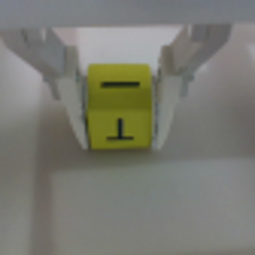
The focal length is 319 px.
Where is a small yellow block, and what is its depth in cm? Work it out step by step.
Position in the image: (122, 114)
Endpoints: (89, 106), (150, 106)
Size in pixels = 150 - 89 = 61 px
True size ~ 3.1 cm
Depth = focal length * true size / size in pixels = 319 * 3.1 / 61 = 16.2 cm
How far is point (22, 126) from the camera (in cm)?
17.6
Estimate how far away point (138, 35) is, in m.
0.242
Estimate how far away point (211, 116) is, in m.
0.192
